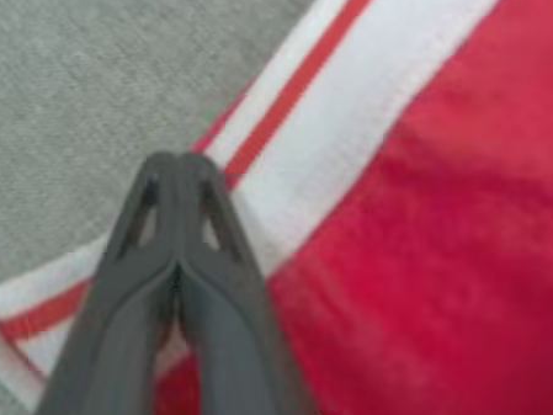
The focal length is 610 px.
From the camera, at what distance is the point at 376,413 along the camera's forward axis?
114 millimetres

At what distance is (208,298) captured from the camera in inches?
3.08

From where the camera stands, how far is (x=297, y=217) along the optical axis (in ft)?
0.38

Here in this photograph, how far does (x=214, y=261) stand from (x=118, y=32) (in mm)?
60

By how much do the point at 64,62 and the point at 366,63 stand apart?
6.1 centimetres

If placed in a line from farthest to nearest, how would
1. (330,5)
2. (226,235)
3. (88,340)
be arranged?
(330,5) > (226,235) > (88,340)

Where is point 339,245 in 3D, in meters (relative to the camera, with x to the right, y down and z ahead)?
(0.011, 0.007, 0.118)

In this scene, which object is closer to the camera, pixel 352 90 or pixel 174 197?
pixel 174 197

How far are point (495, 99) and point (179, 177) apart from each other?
6.2 centimetres

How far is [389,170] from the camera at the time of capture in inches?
4.64

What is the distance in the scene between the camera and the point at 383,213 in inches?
4.66

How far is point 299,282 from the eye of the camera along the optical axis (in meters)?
0.12

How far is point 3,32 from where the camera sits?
12.0 cm

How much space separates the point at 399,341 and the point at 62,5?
9.5cm

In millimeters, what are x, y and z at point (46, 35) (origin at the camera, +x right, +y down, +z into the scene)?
(-49, -36, 119)

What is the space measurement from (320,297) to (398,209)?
22 millimetres

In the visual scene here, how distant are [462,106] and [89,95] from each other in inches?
2.84

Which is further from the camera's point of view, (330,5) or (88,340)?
(330,5)

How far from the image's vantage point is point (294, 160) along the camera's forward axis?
0.12 metres

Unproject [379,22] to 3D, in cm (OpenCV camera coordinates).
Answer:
(1.9, -3.5, 11.5)

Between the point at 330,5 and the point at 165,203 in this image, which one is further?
the point at 330,5

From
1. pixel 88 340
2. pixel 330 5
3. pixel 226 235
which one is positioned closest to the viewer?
pixel 88 340

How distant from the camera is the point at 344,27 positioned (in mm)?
114
